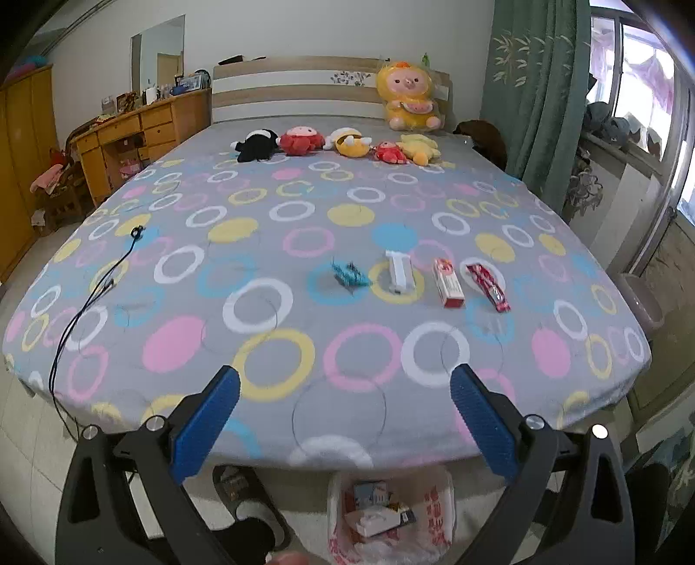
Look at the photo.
Prompt: Tell me: pixel (187, 294) or pixel (347, 423), which is nearer the camera?
Response: Pixel (347, 423)

Prompt: Do you think pixel (187, 296) or pixel (291, 444) is closer to the camera?
Response: Pixel (291, 444)

Prompt: depth from camera for pixel (355, 77)
Response: Roughly 143 centimetres

Prompt: Is pixel (537, 332) further away from the camera than pixel (215, 392)? Answer yes or no.
Response: Yes

Prompt: How far apart, point to point, are pixel (537, 332) and pixel (347, 423)?
Response: Roughly 36 centimetres

Prompt: Please compute the straight-line distance between pixel (215, 392) and pixel (187, 294).
Response: Roughly 37 centimetres

Prompt: I'm wondering how far pixel (187, 296) is from pixel (291, 444).
Response: Roughly 29 centimetres

